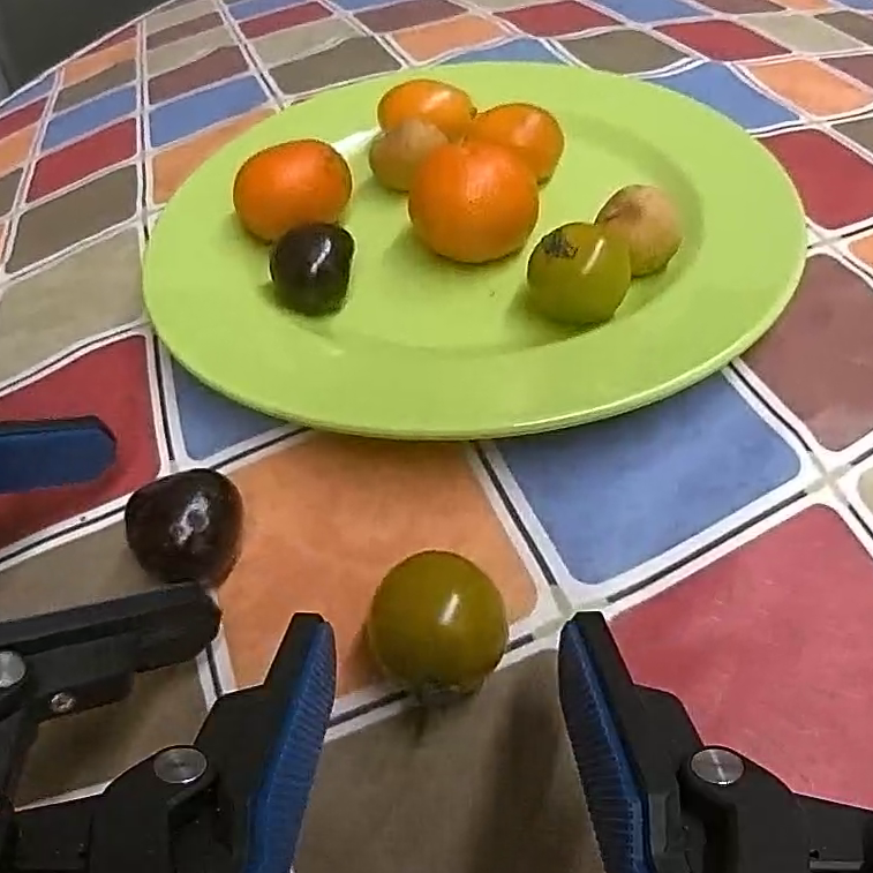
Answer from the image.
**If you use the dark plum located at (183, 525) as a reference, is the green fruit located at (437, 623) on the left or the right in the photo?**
right

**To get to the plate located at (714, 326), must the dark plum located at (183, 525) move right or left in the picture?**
right

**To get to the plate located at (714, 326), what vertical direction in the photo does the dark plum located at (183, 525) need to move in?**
up

